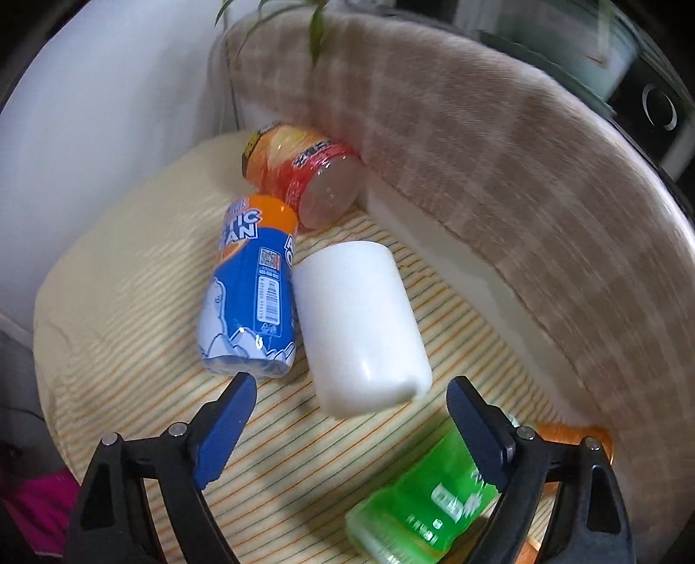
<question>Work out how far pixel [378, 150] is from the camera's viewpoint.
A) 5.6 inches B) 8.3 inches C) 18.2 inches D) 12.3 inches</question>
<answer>B</answer>
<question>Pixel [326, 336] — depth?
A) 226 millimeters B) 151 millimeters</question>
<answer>B</answer>
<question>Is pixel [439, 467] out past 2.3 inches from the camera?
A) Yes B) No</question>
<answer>A</answer>
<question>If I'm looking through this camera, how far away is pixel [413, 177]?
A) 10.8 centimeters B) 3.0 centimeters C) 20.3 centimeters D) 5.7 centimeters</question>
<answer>C</answer>
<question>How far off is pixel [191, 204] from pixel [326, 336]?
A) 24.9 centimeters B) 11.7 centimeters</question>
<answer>A</answer>
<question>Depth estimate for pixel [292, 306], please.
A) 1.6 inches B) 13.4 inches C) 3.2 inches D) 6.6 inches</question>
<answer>D</answer>
